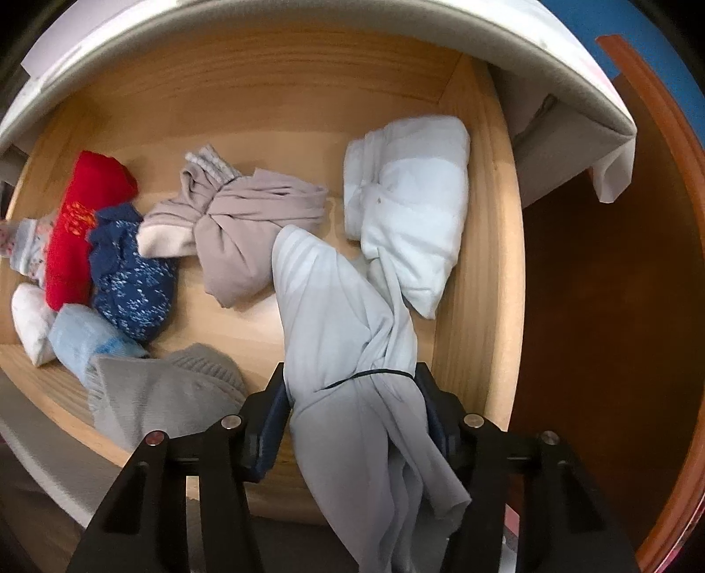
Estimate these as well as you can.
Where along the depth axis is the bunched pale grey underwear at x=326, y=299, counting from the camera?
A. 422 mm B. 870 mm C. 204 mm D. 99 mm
D
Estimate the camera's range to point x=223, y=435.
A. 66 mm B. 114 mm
A
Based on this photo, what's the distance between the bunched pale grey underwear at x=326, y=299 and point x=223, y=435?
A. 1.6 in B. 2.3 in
B
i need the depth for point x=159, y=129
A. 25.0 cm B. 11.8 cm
A
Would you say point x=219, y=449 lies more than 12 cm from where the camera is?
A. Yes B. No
B
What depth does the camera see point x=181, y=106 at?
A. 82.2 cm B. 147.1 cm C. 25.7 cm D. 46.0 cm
C
